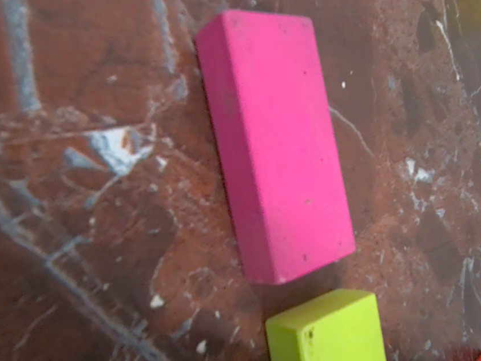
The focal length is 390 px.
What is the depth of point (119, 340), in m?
0.081
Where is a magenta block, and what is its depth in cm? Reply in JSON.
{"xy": [257, 49], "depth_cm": 9.0}
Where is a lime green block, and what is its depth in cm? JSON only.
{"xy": [325, 342], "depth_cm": 9.5}
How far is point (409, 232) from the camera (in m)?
0.145
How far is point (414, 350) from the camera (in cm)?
14.0
